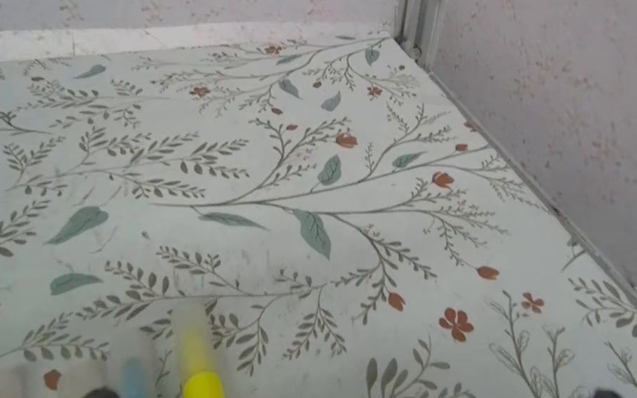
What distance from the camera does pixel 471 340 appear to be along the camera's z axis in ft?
0.770

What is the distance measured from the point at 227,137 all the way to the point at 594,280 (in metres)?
0.247

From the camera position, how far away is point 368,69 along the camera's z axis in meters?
0.425

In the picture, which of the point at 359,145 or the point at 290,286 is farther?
the point at 359,145

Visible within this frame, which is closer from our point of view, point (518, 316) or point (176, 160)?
point (518, 316)

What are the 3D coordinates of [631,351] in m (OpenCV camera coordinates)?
(0.155, 0.070, 0.232)

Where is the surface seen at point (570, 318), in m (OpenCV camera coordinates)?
(0.132, 0.058, 0.245)

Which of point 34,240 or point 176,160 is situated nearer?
point 34,240

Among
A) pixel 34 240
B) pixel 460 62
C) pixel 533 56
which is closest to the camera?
pixel 34 240

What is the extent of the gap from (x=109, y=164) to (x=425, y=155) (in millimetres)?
212

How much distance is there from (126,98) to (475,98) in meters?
0.317

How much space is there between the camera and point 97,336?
231mm

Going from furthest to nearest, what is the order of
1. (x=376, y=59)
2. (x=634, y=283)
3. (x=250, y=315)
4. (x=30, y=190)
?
(x=376, y=59)
(x=634, y=283)
(x=30, y=190)
(x=250, y=315)

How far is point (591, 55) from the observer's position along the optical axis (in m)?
0.319

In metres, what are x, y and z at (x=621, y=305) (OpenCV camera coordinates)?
(0.164, 0.053, 0.251)

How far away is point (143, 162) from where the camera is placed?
0.318 metres

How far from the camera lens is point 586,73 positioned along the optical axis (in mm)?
326

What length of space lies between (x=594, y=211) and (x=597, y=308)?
4.70 inches

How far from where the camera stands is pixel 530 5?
1.198ft

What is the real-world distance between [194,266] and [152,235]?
0.033 metres

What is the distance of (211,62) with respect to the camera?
0.417 metres

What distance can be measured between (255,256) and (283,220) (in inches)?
1.16

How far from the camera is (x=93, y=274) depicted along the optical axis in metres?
0.255
